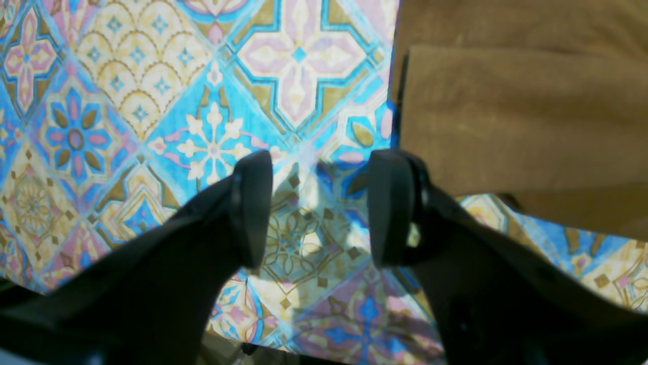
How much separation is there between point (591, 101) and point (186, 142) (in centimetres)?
25.7

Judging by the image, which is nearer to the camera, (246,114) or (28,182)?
(246,114)

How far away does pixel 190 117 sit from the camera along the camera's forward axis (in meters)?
0.203

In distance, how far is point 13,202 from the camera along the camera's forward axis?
25.3 centimetres

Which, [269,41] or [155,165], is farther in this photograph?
[155,165]

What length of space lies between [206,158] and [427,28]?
0.564 feet

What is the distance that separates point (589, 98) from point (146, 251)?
0.689 ft

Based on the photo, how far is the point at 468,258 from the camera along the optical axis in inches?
2.82

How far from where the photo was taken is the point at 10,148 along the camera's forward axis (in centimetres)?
24.7

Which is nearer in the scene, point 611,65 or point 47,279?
point 611,65

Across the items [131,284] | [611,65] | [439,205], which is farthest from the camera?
[611,65]

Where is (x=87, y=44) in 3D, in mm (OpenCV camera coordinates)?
(-191, -111, 213)

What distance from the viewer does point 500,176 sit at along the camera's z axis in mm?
162

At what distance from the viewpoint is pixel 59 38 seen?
8.62 inches

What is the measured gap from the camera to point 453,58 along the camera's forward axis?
0.160 meters

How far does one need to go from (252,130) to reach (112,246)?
0.166m

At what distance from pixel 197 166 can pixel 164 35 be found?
0.097 meters

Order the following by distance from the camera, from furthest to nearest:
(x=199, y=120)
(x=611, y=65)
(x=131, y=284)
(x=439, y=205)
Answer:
1. (x=199, y=120)
2. (x=611, y=65)
3. (x=439, y=205)
4. (x=131, y=284)

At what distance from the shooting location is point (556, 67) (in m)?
0.148

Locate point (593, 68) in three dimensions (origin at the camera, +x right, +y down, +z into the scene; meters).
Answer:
(0.141, -0.063, 0.145)

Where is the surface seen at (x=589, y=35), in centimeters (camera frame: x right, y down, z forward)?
(14.0, -8.1, 14.5)

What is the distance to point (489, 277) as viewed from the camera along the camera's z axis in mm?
64

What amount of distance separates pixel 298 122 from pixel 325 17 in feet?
0.222
